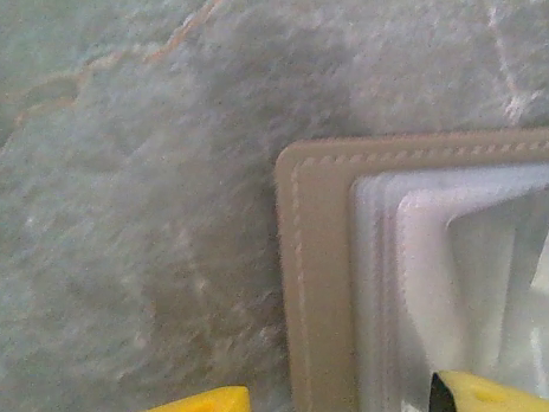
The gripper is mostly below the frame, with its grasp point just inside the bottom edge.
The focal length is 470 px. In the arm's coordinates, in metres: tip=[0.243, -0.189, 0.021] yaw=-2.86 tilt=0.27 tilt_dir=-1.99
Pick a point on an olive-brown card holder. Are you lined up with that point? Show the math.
Olive-brown card holder: at (317, 330)
Spot straight below the gripper: (331, 368)
Error right in the picture ≈ -0.003 m
Error up in the picture ≈ 0.009 m
Picture right, in the arm's axes = (cos(yaw), sin(yaw)) = (cos(-2.86), sin(-2.86)) = (-0.961, -0.278)
Picture up, in the arm's axes = (-sin(yaw), cos(yaw)) = (0.278, -0.961)
Move = error right · picture right + error up · picture up = -0.003 · (-0.961, -0.278) + 0.009 · (0.278, -0.961) = (0.005, -0.008) m
Goal = tip + move = (0.243, -0.189) + (0.005, -0.008) = (0.248, -0.197) m
Length of the move = √(0.005² + (-0.008)²) = 0.009 m
Lined up (within 0.02 m)? 0.009 < 0.02, so yes
